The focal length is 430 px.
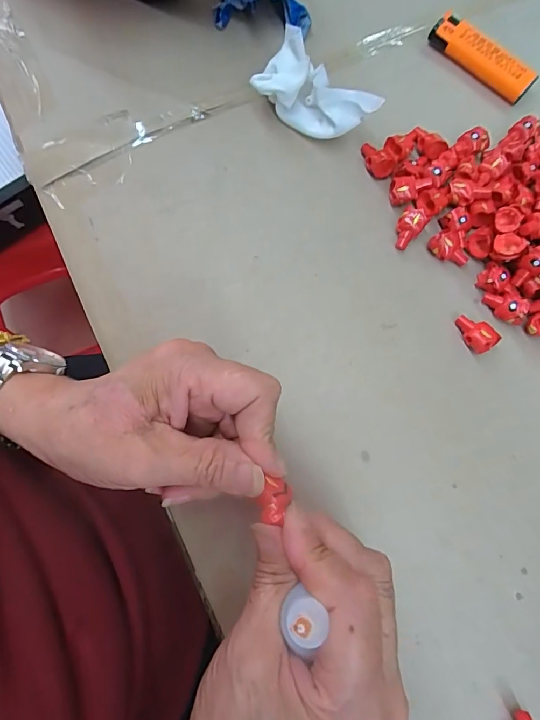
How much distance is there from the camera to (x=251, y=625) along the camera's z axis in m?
0.172

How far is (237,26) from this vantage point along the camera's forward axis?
0.325 m

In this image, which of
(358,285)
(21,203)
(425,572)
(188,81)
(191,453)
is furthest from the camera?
(21,203)

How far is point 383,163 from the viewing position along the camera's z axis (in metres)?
0.283

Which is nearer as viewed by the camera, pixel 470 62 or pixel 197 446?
pixel 197 446

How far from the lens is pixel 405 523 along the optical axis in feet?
0.793

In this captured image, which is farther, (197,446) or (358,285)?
(358,285)

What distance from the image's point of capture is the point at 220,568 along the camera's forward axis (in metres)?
0.247

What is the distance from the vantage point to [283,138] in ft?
0.978

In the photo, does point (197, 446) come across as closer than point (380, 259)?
Yes

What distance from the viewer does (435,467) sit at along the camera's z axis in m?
0.253

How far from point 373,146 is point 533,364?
17.4 centimetres

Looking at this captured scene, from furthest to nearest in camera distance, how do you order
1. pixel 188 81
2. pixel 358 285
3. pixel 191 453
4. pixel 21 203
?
pixel 21 203 > pixel 188 81 > pixel 358 285 > pixel 191 453

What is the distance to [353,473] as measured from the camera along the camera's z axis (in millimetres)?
248

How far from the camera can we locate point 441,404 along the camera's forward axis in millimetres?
263

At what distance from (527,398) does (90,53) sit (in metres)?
0.389

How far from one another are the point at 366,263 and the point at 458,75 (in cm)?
16.7

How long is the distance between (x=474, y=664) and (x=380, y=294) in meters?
0.210

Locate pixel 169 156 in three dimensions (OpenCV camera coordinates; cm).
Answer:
(-6.9, -14.0, 29.5)

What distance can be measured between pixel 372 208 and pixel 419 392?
12.5cm

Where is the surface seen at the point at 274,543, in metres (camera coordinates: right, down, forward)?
(0.002, 0.079, 0.185)

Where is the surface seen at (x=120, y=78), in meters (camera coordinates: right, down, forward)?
(-0.108, -0.204, 0.308)

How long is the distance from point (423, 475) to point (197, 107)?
11.28 inches
